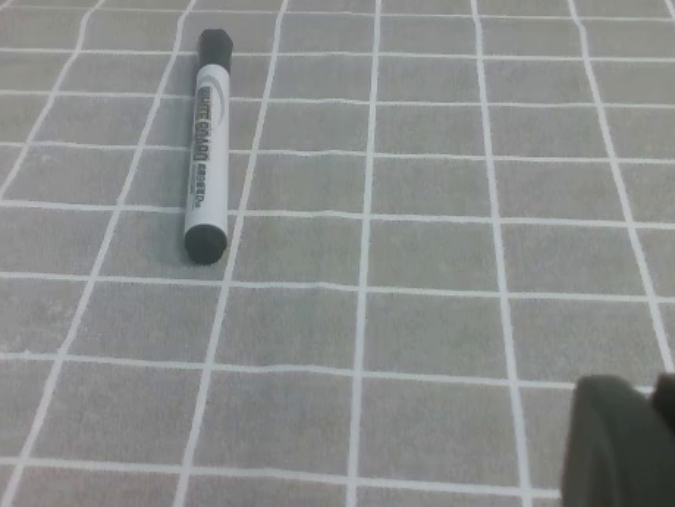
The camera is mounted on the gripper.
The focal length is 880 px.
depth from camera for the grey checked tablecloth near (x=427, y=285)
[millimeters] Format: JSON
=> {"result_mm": 309}
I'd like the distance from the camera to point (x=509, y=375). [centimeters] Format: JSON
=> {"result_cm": 27.9}
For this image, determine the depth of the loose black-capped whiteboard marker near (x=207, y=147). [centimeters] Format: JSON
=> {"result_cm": 34.6}
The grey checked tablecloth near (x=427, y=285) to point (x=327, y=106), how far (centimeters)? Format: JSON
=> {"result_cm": 12.0}
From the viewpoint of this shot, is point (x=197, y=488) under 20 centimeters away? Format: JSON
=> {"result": false}
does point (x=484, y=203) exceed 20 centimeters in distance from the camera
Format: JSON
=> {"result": true}
